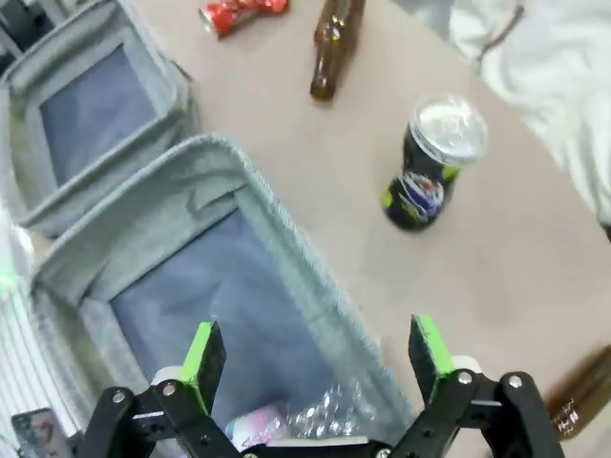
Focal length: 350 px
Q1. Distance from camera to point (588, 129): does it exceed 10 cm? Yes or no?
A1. Yes

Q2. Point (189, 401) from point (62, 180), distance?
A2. 38.6 cm

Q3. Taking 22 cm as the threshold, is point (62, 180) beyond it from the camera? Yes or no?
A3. Yes

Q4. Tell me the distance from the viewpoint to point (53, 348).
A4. 21.9 cm

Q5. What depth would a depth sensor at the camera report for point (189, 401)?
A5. 8.7 cm

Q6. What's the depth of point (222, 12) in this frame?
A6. 36.9 cm

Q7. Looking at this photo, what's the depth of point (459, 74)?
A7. 38.3 cm

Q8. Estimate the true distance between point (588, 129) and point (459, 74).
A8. 19.1 cm

